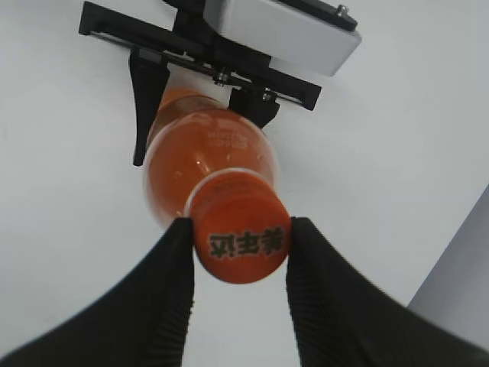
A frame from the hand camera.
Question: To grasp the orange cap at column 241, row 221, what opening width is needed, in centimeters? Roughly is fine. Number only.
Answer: 3

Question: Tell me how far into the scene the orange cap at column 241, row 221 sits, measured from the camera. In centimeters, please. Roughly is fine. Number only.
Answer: 11

